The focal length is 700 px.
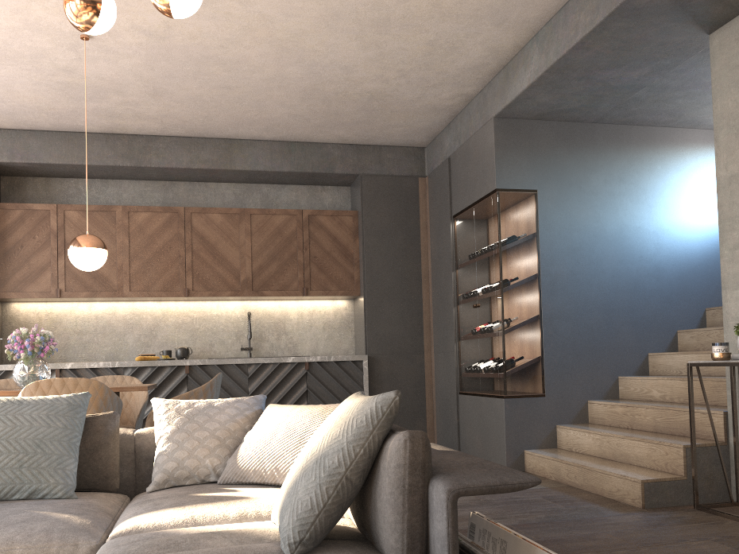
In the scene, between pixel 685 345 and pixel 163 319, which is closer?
pixel 685 345

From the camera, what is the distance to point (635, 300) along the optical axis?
223 inches

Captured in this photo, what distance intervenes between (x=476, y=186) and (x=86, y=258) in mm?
3115

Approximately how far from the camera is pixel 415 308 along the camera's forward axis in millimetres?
7024

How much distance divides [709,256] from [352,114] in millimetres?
3267

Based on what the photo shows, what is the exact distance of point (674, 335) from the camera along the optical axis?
5.72 metres

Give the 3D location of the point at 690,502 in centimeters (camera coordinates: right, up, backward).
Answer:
(184, -129, -390)

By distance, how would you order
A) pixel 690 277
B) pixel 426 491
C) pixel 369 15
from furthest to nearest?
pixel 690 277 > pixel 369 15 > pixel 426 491

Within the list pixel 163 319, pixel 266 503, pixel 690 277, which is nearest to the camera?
pixel 266 503

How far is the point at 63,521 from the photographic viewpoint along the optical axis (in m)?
2.29

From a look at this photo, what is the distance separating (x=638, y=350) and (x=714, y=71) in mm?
2270

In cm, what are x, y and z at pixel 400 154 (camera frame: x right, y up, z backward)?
(31, 123, -722)

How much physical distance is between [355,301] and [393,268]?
591 millimetres

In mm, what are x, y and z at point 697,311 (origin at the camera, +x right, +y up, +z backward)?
(2718, -291, -5794)

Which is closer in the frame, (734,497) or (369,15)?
(734,497)

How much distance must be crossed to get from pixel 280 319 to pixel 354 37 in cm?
321

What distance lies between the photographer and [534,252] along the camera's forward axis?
18.1 ft

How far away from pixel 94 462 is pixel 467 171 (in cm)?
416

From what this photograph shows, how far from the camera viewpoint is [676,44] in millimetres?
4413

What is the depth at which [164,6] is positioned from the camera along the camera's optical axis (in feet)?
8.22

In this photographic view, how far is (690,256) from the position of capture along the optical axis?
584 centimetres

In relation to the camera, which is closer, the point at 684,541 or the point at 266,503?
the point at 266,503

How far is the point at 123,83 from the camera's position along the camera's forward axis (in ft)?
18.1
